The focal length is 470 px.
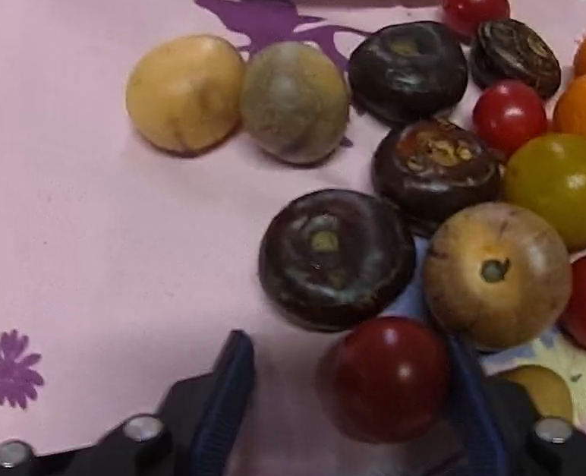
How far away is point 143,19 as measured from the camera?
0.655ft

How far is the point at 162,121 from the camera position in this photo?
150mm

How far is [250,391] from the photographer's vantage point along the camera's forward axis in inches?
4.77

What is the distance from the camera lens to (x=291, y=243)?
0.127m

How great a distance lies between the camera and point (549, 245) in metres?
0.108

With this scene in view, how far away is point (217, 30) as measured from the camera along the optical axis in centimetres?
19.1

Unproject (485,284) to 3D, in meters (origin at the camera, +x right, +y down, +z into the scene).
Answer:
(0.048, 0.012, 0.109)

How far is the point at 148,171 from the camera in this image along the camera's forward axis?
162mm

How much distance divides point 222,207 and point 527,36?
14.0cm

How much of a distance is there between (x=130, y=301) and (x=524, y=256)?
11.5cm

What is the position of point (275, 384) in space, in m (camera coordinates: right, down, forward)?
(-0.006, 0.041, 0.128)

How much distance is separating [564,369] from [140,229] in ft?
0.470

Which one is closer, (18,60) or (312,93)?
(312,93)

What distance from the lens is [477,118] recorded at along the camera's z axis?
0.504ft

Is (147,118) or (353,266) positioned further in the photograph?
(147,118)

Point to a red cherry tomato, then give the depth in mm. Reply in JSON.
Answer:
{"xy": [391, 378], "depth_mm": 103}

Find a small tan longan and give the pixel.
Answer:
(537,388)

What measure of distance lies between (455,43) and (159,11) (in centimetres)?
13.9

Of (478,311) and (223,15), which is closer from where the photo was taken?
(478,311)
